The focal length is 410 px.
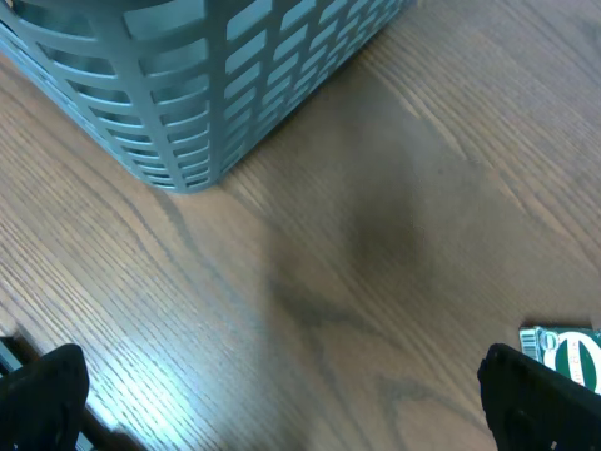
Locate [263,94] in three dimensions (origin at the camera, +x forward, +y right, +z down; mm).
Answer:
(251, -23, -81)

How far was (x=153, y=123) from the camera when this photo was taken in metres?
0.191

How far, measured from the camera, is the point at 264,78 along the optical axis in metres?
0.229

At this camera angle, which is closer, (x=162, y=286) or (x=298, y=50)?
(x=298, y=50)

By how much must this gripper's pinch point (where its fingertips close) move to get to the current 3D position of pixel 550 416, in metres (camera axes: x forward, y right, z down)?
(-0.023, 0.049, -0.001)

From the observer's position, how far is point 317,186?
14.53 inches

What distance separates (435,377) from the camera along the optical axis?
0.338 meters

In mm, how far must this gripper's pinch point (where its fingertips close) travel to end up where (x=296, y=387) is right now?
242

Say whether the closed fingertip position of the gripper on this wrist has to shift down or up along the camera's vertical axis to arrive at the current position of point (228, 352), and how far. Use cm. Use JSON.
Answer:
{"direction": "down", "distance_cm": 6.6}

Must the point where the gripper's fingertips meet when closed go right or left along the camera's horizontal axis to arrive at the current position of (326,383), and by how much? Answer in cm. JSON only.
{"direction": "right", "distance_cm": 2.5}

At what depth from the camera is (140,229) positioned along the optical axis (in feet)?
1.093

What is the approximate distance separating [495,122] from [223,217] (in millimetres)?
290

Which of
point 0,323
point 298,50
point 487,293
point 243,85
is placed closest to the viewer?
point 243,85

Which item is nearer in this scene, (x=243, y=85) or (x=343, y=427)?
(x=243, y=85)

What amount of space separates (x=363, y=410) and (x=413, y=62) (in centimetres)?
33.8

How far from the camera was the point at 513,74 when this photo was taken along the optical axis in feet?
1.444

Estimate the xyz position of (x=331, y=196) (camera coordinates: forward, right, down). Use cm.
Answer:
(36.9, 2.7, -2.6)

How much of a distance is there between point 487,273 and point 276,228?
19.4cm

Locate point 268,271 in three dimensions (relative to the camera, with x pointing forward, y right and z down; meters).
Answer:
(0.341, -0.027, 0.038)

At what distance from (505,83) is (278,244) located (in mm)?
300

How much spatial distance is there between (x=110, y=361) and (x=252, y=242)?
0.143 m

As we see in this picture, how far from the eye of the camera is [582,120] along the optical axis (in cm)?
43.7

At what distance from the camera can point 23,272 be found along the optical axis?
1.015 ft

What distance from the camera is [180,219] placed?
34.1 cm

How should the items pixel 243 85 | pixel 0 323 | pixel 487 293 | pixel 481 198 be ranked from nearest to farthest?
pixel 243 85
pixel 0 323
pixel 487 293
pixel 481 198

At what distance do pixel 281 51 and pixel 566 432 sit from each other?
0.206m

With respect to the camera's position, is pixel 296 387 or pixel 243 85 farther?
pixel 296 387
